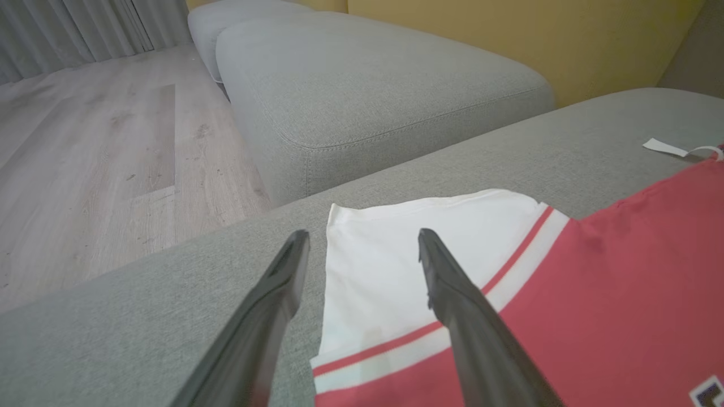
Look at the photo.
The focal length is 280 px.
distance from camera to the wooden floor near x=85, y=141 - 118.4 centimetres
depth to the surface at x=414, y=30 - 77.7 centimetres
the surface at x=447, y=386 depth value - 12.1 centimetres
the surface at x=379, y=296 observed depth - 15.8 centimetres
